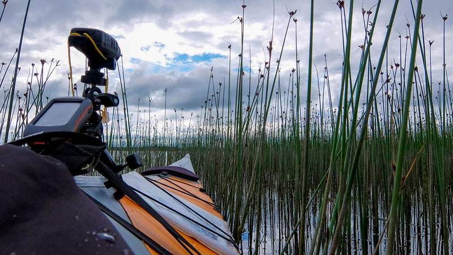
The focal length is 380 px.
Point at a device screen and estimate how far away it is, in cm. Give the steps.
Pixel: (58, 114)
Edges: (35, 124), (80, 103)
Size in the image = √((80 - 35)² + (124 - 103)²) = 50 px
Actual size ≈ 7.9 cm
Depth = focal length · actual size / size in the image = 380 · 7.9 / 50 = 60.0 cm
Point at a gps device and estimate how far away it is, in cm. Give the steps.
Pixel: (61, 115)
Edges: (24, 130), (92, 105)
Size in the image = √((92 - 24)² + (130 - 105)²) = 72 px
Actual size ≈ 11.5 cm
Depth = focal length · actual size / size in the image = 380 · 11.5 / 72 = 60.7 cm
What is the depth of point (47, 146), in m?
0.55
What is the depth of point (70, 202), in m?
0.46
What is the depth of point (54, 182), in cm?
47.0
